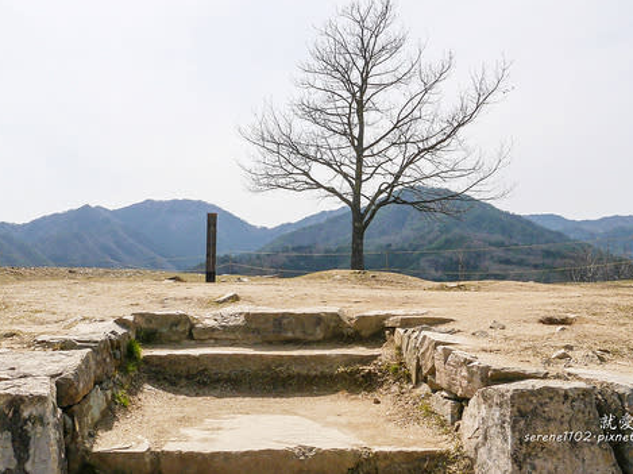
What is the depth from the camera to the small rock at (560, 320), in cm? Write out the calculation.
Opposite edges: (538, 320), (577, 319)
Actual size across the view ~ 37.1 cm
Apparent size = sqrt((577 - 538)**2 + (320 - 319)**2) = 39 px
Focal length ~ 520 px
Depth = focal length * actual size / apparent size = 520 * 37.1 / 39 = 494.7 cm
